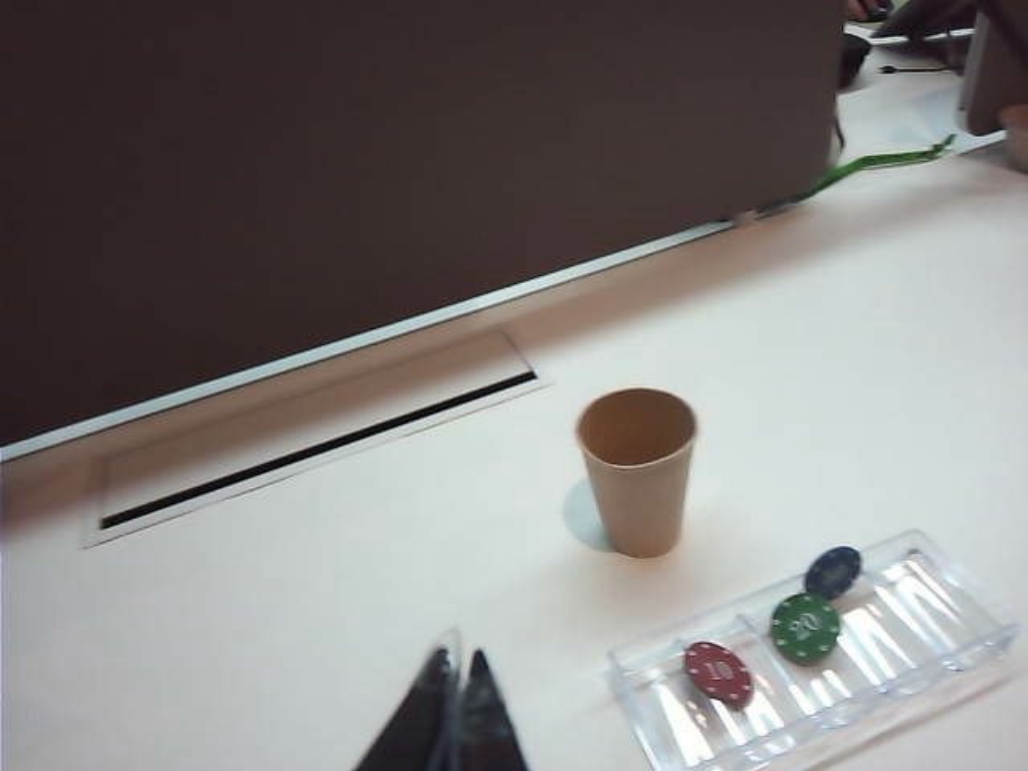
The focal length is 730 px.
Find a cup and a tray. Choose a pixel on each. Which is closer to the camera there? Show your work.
Cup: pixel (636, 432), depth ~ 48.2 cm
Tray: pixel (922, 641), depth ~ 40.5 cm
Depths: 40.5 < 48.2
Closer to the camera: tray
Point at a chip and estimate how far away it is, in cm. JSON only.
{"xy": [718, 673], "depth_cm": 39.0}
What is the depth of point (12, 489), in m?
0.614
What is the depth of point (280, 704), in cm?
42.5
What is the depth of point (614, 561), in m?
0.476
